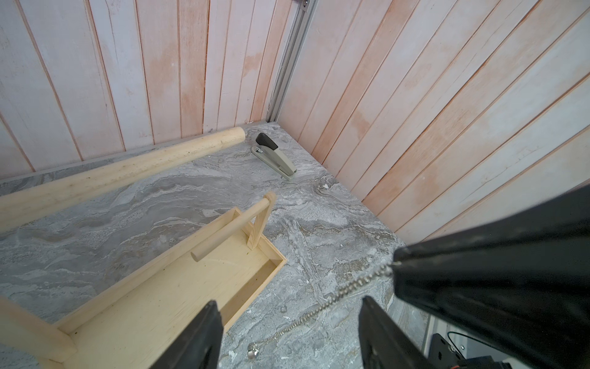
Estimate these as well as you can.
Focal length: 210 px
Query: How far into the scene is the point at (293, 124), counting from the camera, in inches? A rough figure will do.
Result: roughly 30 in
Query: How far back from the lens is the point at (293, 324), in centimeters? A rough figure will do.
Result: roughly 35 cm
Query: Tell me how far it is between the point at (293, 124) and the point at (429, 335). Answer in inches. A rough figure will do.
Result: roughly 27 in
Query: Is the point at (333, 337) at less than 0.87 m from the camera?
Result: yes
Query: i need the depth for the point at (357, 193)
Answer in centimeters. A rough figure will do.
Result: roughly 70 cm
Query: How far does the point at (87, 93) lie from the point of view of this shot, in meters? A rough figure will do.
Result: roughly 0.36 m
